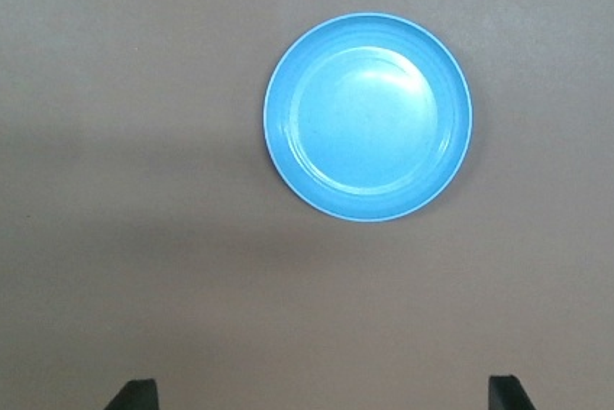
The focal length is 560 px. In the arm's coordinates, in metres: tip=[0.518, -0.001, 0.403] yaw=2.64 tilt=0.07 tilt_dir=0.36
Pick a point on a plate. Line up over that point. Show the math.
Plate: pixel (369, 115)
Spot straight below the gripper: (364, 176)
Offset right in the image ~ 0.006 m
Offset up in the image ~ 0.059 m
Image right, in the arm's axes = (cos(yaw), sin(yaw)) = (cos(2.64), sin(2.64)) = (-0.877, 0.481)
Image up, in the arm's axes = (-sin(yaw), cos(yaw)) = (-0.481, -0.877)
Move = offset right * image right + offset up * image up = 0.006 * (-0.877, 0.481) + 0.059 * (-0.481, -0.877) = (-0.034, -0.049) m
Target = tip + move = (0.518, -0.001) + (-0.034, -0.049) = (0.484, -0.050) m
Length of the move = sqrt((-0.034)**2 + (-0.049)**2) = 0.060 m
Lined up to begin with (within 0.02 m)? 0.060 >= 0.02, so no
